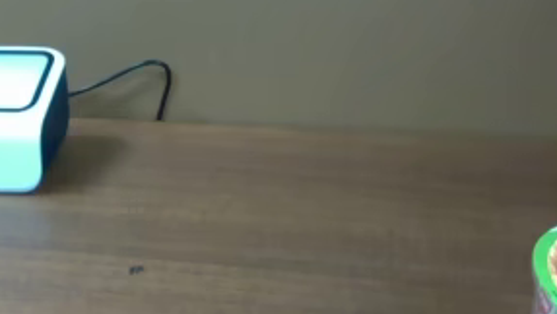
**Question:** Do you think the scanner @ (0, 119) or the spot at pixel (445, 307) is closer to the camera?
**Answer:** spot at pixel (445, 307)

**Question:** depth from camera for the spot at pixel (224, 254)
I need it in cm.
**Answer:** 43.6

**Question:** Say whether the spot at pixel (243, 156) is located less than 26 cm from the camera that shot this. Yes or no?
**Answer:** No

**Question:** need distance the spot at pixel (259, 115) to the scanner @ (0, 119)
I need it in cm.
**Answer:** 25.4

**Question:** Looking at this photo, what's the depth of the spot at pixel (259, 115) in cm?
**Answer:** 63.8

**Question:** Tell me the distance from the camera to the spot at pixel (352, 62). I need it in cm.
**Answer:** 61.0

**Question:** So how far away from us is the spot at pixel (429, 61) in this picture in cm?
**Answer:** 60.7

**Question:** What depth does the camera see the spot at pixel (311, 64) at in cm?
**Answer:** 61.1

